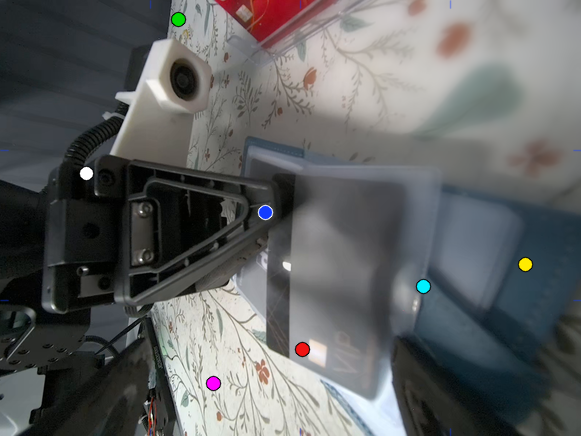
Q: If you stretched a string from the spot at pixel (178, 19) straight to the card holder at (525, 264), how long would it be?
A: ~534 mm
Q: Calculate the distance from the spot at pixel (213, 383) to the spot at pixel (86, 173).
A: ~209 mm
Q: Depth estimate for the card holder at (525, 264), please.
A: ~73 mm
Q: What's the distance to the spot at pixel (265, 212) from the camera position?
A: ~100 mm
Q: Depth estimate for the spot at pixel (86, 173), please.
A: ~109 mm
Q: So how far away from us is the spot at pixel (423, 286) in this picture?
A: ~91 mm
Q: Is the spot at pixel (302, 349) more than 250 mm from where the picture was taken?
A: no
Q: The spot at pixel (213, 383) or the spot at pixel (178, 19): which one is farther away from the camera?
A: the spot at pixel (178, 19)
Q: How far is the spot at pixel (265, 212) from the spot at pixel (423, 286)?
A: ~63 mm
